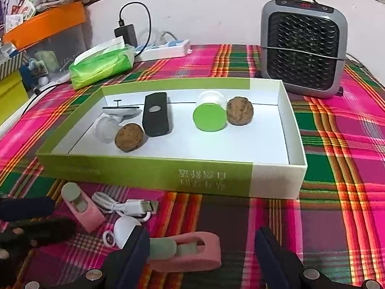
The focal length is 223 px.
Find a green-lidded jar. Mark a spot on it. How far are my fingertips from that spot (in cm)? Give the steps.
Where the fingertips would meet: at (201, 235), depth ≈ 12.9 cm
Green-lidded jar: at (209, 116), depth ≈ 21.2 cm
Forward = object depth − fingertip depth = 21.2 − 12.9 = 8.3 cm
Right of the fingertips ≈ 0.8 cm
Down from the fingertips ≈ -9.3 cm
Straight-line distance = √(forward² + right² + down²) = √(8.3² + 0.8² + (-9.3)²) = 12.5 cm
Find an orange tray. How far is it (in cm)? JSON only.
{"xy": [45, 21], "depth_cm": 36.9}
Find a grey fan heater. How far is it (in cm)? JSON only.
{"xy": [304, 49], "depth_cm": 22.5}
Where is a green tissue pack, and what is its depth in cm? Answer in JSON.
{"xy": [101, 65], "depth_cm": 37.8}
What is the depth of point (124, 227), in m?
0.131
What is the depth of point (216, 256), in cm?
11.9
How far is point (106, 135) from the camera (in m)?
0.219
